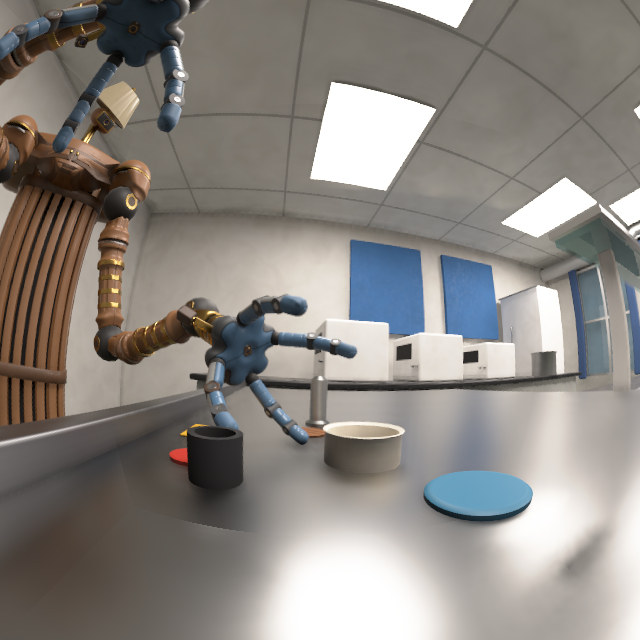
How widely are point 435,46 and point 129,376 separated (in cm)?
467.8

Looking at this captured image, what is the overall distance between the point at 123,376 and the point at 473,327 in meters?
5.122

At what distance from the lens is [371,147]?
2.300 m

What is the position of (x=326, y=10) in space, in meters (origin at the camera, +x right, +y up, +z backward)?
(0.042, 1.998, -0.959)

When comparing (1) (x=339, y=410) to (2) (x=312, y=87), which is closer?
(1) (x=339, y=410)

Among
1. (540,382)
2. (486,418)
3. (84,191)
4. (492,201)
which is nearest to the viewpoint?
(486,418)

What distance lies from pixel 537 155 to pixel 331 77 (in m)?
2.222

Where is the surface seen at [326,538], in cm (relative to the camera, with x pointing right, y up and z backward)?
(0.4, -14.6, -14.4)

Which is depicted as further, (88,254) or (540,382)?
(540,382)

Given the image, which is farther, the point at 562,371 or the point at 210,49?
the point at 562,371

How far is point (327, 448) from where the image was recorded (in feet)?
1.021

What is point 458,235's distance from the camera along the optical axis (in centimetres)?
386.6

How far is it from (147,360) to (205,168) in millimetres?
2489

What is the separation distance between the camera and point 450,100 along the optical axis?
5.239 ft

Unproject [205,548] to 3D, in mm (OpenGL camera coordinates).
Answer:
(-69, -137, -115)

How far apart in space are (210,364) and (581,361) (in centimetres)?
575.1

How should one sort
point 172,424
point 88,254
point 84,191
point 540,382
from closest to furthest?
point 172,424
point 84,191
point 88,254
point 540,382

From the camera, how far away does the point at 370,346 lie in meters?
2.415

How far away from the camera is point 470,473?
0.227 m

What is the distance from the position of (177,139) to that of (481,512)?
320.8cm

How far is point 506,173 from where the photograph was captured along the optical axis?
229.9 cm

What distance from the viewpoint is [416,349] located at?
8.409 feet

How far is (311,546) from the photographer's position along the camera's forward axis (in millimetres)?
133
